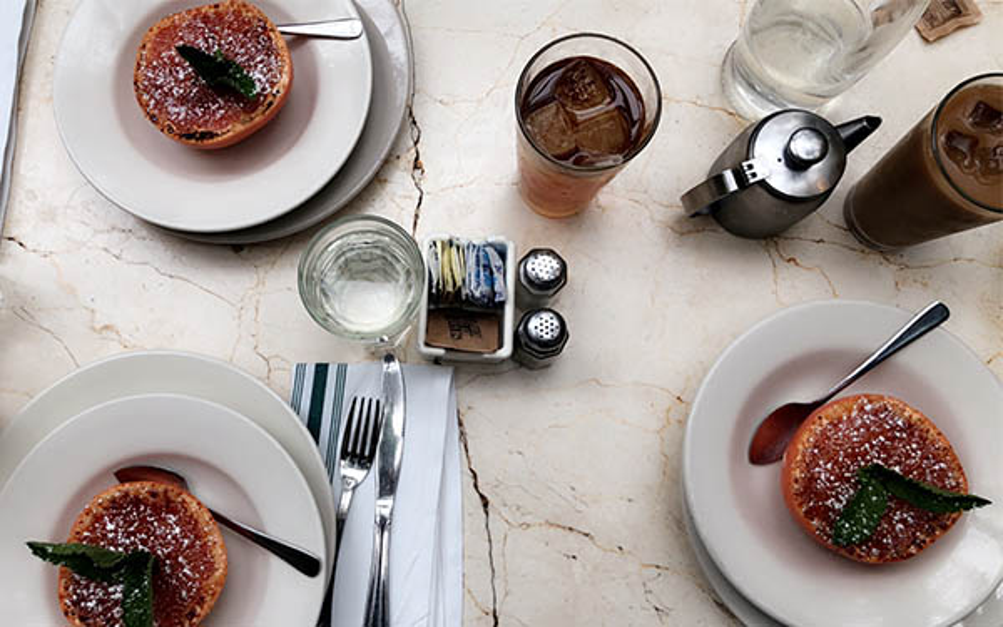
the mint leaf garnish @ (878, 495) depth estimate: 721 mm
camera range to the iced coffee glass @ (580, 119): 760 mm
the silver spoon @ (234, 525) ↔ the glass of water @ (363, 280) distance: 195 mm
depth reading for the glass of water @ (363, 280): 807 mm
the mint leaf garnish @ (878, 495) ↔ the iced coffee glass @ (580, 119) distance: 315 mm
